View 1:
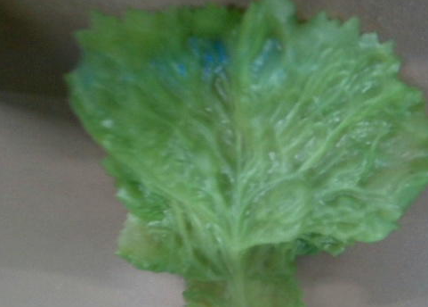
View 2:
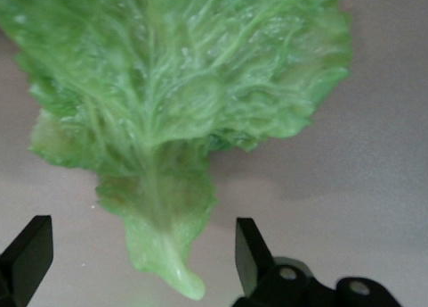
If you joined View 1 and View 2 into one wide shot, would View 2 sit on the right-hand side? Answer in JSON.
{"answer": "yes"}
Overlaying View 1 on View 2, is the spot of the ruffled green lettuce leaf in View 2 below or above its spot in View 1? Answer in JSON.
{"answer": "above"}
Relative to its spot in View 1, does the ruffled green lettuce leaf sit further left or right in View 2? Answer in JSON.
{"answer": "left"}
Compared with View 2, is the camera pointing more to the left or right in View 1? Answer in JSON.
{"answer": "left"}
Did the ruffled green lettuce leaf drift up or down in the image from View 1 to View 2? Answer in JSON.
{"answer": "up"}
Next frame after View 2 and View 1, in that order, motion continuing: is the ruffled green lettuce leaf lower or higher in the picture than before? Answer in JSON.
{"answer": "lower"}
